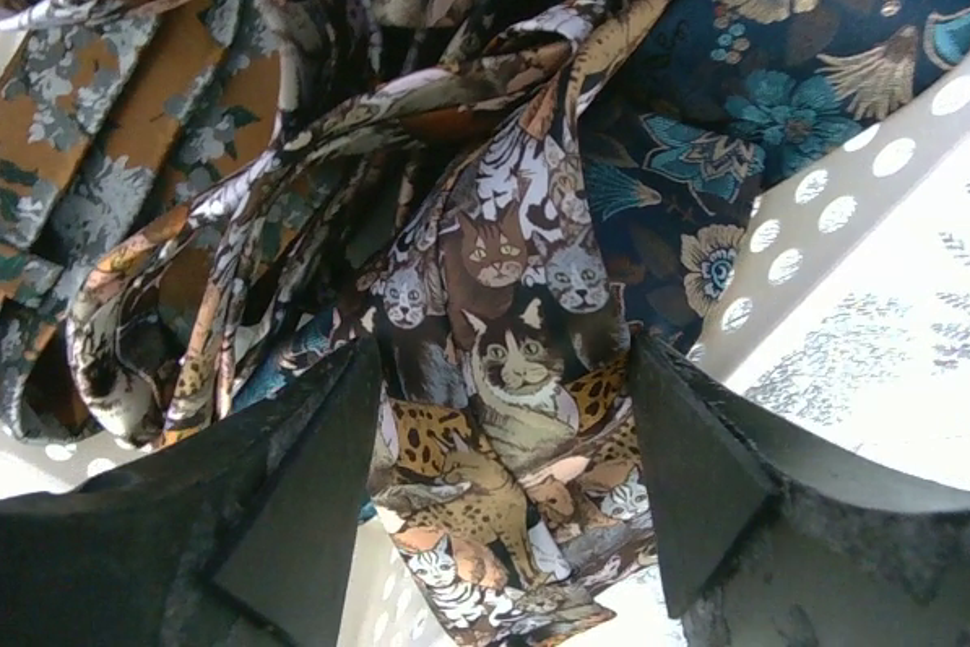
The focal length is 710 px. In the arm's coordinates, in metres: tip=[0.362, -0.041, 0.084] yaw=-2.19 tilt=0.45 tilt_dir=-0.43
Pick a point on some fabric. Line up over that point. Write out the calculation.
Fabric: pixel (618, 143)
Going straight down, the gripper lands at: (503, 351)
Gap right in the picture: about 0.023 m
Gap up in the picture: about 0.038 m
Picture right, in the arm's axes = (cos(yaw), sin(yaw)) = (cos(-2.19), sin(-2.19)) = (-0.580, -0.814)
Picture up, in the arm's axes = (-sin(yaw), cos(yaw)) = (0.814, -0.580)
Move = gap right * picture right + gap up * picture up = 0.023 * (-0.580, -0.814) + 0.038 * (0.814, -0.580) = (0.018, -0.041) m
Target = tip + move = (0.362, -0.041) + (0.018, -0.041) = (0.380, -0.082) m
Length of the move = sqrt(0.018^2 + (-0.041)^2) = 0.045 m
Lined up before moving (within 0.02 m)? 0.045 >= 0.02, so no
